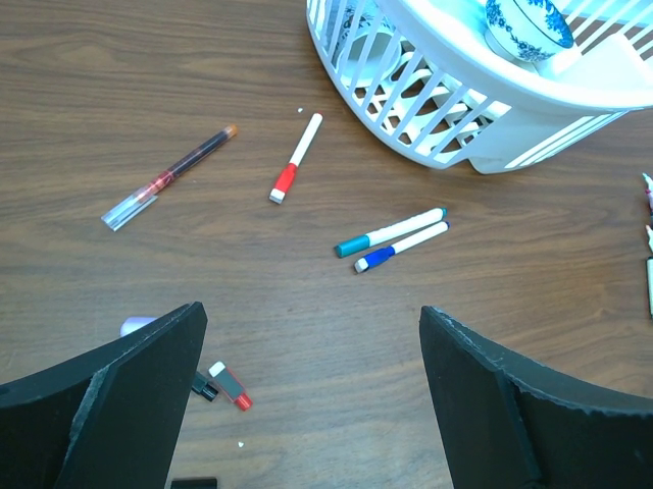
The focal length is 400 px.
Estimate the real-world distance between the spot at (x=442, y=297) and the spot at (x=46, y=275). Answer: 32.7 centimetres
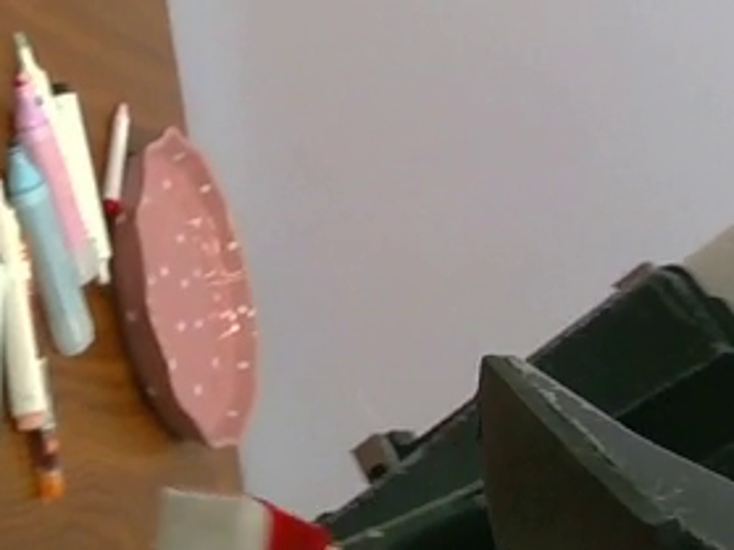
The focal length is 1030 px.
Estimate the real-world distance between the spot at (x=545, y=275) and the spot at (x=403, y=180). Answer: 12.2 centimetres
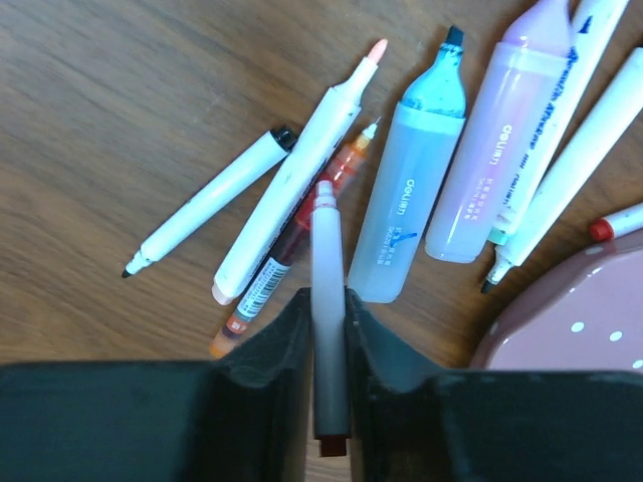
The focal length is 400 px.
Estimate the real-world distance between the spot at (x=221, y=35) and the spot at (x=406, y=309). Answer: 13.5 centimetres
